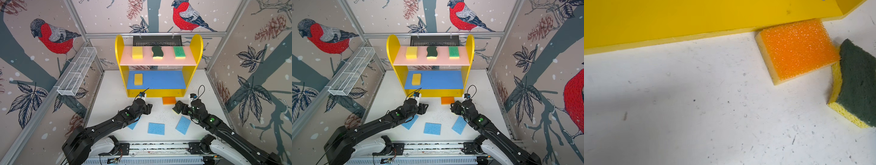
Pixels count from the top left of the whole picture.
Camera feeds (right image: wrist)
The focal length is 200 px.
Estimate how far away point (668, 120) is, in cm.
20.5
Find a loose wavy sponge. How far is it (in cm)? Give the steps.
Location: (858, 84)
Edge pixels: (852, 122), (860, 48)
Size in the image = √((860 − 852)² + (122 − 48)²) = 74 px
Real size ≈ 11.4 cm
Depth = focal length × real size ÷ size in the image = 200 × 11.4 ÷ 74 = 30.8 cm
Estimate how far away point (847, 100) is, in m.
0.27
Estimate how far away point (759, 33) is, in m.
0.27
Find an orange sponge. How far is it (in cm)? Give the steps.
Location: (798, 49)
Edge pixels: (788, 23), (807, 73)
Size in the image = √((807 − 788)² + (73 − 23)²) = 53 px
Real size ≈ 7.1 cm
Depth = focal length × real size ÷ size in the image = 200 × 7.1 ÷ 53 = 26.8 cm
